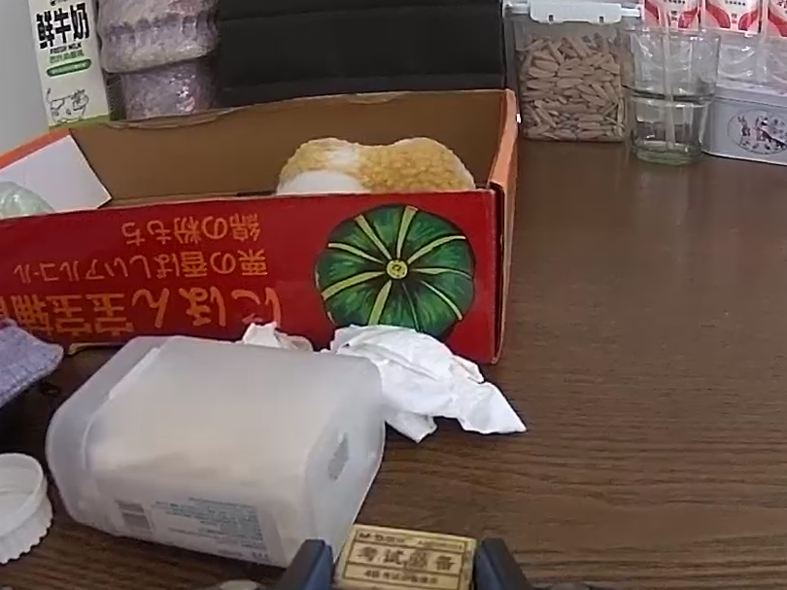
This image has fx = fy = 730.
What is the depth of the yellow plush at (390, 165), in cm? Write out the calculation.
True size: about 9.5 cm
Edges: (282, 167), (464, 164)
Size in the image = sqrt((464 - 282)^2 + (167 - 164)^2) = 182 px
Depth = focal length * true size / size in the image = 730 * 9.5 / 182 = 38.1 cm
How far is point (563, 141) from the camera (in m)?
0.604
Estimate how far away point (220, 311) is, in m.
0.283
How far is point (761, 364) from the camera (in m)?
0.271
